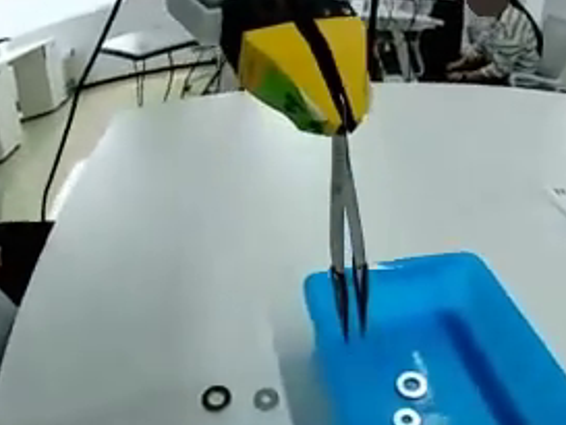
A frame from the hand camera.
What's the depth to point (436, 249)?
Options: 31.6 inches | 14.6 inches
14.6 inches
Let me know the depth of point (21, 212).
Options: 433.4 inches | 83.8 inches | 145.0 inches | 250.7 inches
83.8 inches
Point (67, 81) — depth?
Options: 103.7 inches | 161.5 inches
161.5 inches
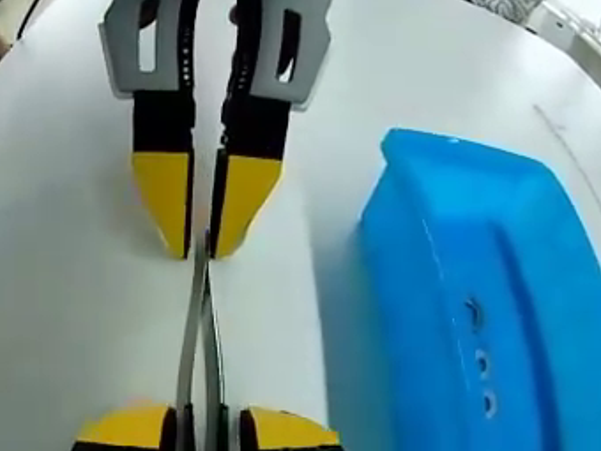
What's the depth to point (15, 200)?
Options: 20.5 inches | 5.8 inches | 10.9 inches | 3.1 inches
5.8 inches
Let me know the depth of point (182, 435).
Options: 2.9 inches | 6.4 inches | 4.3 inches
4.3 inches
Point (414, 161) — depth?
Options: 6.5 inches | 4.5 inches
6.5 inches
